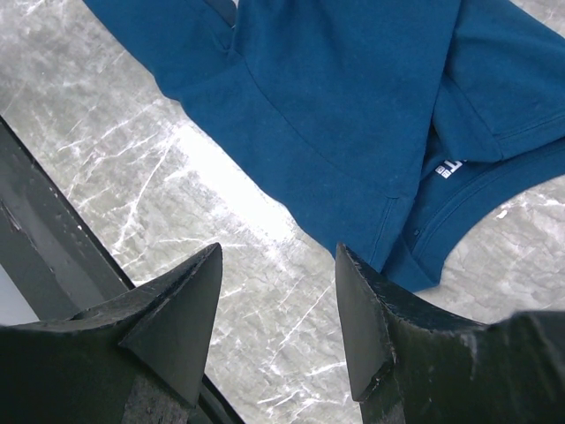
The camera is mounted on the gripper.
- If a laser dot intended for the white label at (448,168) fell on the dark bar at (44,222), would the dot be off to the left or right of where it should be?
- left
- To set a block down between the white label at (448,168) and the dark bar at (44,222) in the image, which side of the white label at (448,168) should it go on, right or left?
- left
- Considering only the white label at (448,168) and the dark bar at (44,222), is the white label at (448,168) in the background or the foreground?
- the foreground
